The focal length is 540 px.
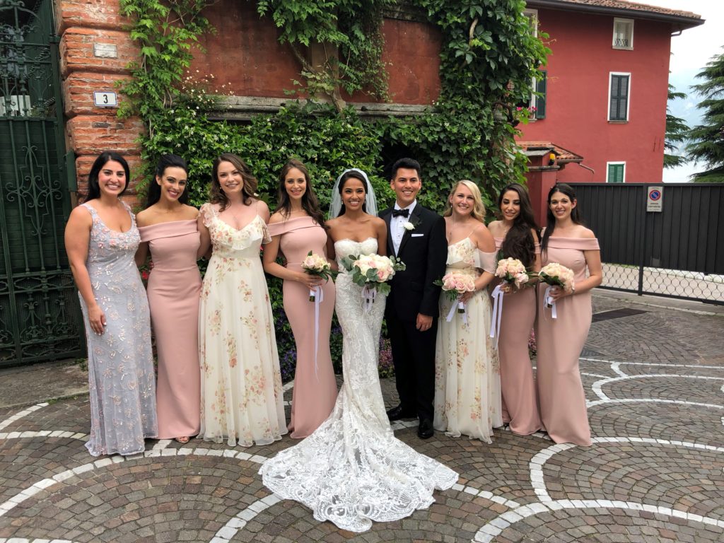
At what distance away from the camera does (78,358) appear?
683 centimetres

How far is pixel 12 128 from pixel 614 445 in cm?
719

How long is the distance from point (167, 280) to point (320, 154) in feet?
10.1

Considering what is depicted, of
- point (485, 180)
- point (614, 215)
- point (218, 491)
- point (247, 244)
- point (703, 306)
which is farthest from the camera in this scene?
point (614, 215)

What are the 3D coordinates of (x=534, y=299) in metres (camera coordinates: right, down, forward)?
(1.55, 0.25, 4.86)

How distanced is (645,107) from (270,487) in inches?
921

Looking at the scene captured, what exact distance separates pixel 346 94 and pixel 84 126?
133 inches

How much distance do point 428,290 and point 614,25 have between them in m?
21.0

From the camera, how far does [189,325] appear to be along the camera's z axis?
4.75 m

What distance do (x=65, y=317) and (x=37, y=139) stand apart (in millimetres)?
2167

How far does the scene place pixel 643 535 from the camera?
11.1ft

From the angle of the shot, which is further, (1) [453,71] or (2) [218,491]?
(1) [453,71]

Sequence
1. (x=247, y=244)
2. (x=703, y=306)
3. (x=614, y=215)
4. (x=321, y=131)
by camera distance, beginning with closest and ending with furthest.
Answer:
1. (x=247, y=244)
2. (x=321, y=131)
3. (x=703, y=306)
4. (x=614, y=215)

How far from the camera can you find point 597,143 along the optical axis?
21406mm

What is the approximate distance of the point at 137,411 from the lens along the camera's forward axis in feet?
14.6

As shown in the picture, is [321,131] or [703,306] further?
[703,306]

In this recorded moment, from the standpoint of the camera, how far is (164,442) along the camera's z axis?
4.67 m

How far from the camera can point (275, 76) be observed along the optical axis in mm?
7004

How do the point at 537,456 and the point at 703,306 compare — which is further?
the point at 703,306

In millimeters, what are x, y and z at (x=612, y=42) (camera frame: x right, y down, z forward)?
(9711, -8889, 20906)

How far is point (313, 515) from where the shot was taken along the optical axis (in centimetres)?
359

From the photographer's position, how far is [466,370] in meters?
4.77

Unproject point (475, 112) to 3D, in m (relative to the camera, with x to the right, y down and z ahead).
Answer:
(1.69, -2.36, 8.04)
